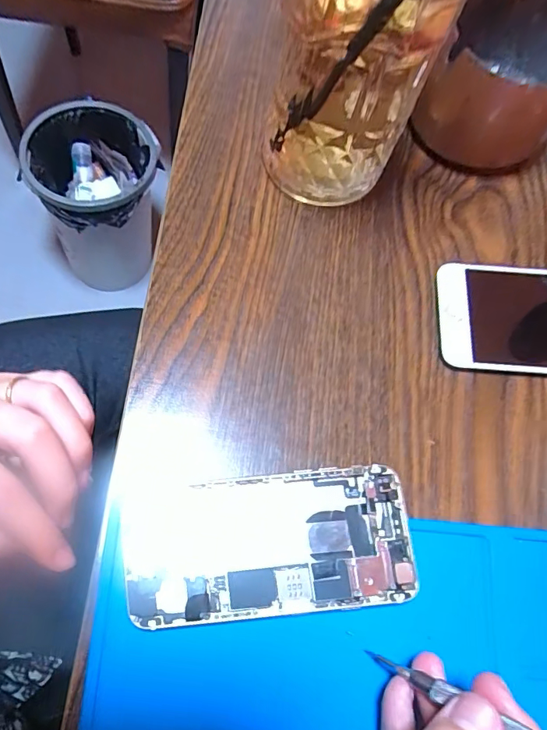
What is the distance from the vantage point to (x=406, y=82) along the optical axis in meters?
0.280

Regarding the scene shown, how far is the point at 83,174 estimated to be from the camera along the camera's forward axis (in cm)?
106.9

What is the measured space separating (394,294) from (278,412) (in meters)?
0.102

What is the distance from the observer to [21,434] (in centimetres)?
17.8

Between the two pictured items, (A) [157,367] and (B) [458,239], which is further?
(B) [458,239]

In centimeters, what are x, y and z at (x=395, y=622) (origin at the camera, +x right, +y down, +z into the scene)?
(5.8, 12.3, 20.5)

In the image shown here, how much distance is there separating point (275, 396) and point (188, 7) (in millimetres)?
933

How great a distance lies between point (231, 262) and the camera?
28.7 cm

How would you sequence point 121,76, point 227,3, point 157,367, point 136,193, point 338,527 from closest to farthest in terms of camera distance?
point 338,527
point 157,367
point 227,3
point 136,193
point 121,76

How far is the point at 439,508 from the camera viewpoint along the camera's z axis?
239 millimetres

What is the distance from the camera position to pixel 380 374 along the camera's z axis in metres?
0.269

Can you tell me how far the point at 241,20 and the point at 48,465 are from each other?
1.106 ft

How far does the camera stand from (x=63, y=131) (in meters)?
1.032

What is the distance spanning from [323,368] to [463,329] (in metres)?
0.077

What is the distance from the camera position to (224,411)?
0.797ft

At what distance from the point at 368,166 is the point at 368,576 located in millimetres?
225

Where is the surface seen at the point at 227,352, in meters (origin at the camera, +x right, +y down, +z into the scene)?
(-0.027, -0.003, 0.260)

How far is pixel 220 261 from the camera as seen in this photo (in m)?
0.286

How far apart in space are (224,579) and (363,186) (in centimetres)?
24.6

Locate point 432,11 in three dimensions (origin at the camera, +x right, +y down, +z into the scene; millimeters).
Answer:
(62, -142, 251)

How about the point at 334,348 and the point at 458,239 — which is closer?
the point at 334,348

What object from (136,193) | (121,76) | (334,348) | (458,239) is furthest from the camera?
(121,76)
